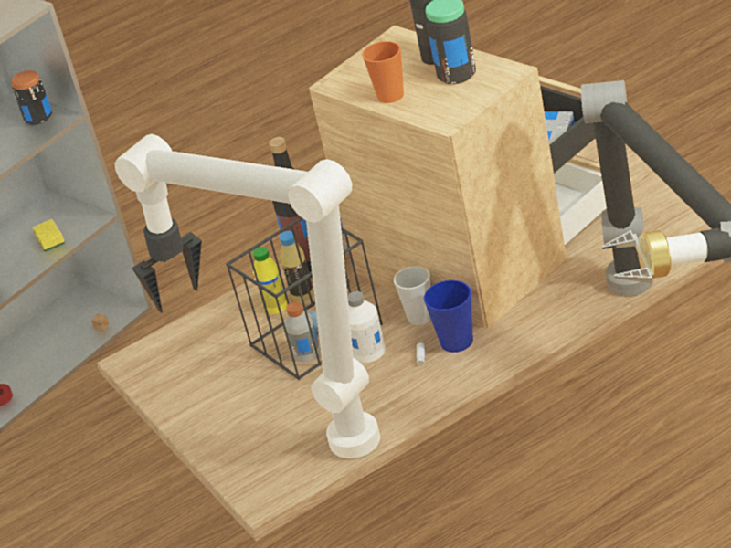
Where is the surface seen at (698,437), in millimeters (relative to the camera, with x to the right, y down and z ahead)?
(765, 377, 4329)

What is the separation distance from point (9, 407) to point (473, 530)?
1347 mm

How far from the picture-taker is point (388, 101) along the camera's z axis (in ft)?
10.962

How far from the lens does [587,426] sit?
4430mm

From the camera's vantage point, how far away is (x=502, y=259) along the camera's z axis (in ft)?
11.302

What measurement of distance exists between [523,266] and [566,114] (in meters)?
0.323

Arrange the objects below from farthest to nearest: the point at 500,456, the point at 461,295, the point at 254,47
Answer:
the point at 254,47
the point at 500,456
the point at 461,295

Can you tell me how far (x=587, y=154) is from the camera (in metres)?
3.859

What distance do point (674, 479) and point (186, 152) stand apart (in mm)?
2096

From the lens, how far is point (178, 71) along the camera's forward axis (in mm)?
6104

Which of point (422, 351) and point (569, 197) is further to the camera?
point (569, 197)

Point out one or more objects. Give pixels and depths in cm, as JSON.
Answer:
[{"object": "bottle", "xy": [301, 332], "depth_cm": 346.1}]

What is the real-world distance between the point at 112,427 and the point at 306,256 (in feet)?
4.165

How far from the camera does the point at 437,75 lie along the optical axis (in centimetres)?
336.2

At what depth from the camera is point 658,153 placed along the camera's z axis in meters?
3.098

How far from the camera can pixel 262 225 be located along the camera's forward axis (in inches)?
209.86

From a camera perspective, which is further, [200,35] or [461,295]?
[200,35]

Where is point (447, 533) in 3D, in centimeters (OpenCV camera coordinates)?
(18.4, 58.5, 423.8)
